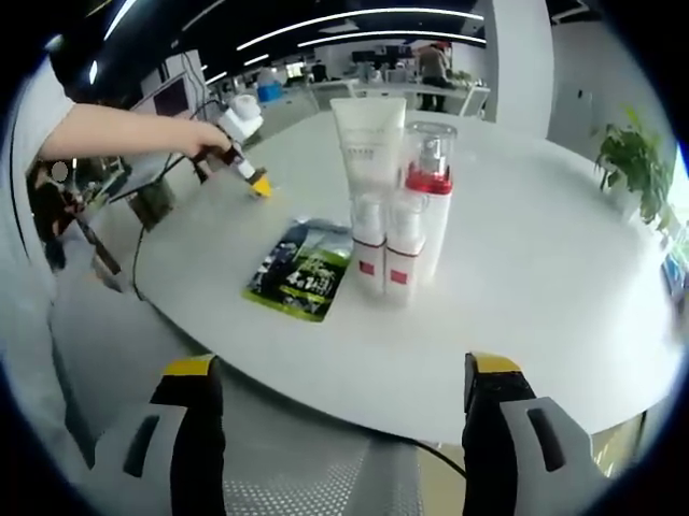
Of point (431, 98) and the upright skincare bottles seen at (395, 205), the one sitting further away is point (431, 98).
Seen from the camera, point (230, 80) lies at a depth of 3217 millimetres.
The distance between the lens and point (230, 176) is 574 millimetres.
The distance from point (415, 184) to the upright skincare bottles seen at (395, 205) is 28 millimetres.
